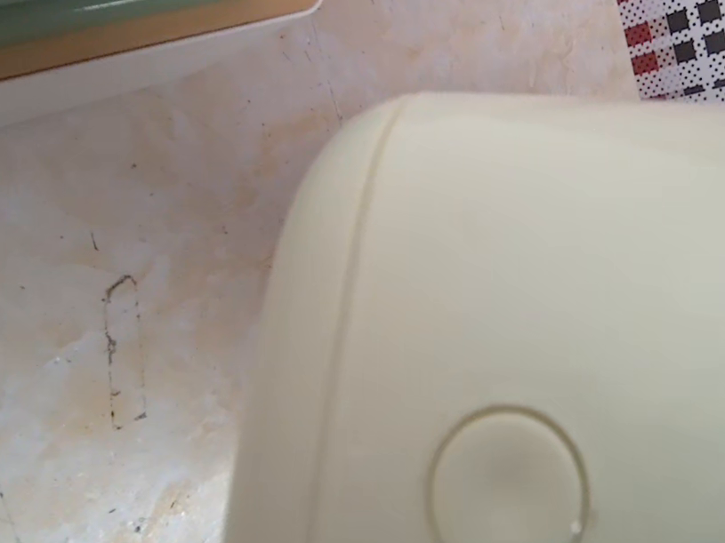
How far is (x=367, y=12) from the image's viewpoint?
353 mm

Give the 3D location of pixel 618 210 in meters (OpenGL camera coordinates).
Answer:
(0.028, 0.006, -0.061)

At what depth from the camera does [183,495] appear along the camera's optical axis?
0.291 m

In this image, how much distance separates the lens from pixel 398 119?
0.072 meters

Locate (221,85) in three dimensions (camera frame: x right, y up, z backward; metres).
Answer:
(-0.062, 0.082, -0.300)

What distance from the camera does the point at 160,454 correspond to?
28.5cm

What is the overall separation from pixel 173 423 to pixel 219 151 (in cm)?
11.5

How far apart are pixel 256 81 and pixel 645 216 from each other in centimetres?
27.5

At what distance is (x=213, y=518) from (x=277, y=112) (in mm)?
182

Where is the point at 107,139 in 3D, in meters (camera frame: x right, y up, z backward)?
(-0.099, 0.051, -0.274)

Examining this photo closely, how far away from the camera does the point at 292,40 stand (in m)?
0.322

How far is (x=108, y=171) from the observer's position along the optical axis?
274mm

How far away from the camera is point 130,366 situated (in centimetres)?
27.9

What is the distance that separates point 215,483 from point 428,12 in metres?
0.281

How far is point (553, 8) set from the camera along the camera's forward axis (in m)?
0.468

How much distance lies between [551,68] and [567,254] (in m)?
0.453

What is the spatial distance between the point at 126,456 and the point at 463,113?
9.73 inches

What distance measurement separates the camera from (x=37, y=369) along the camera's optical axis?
260mm
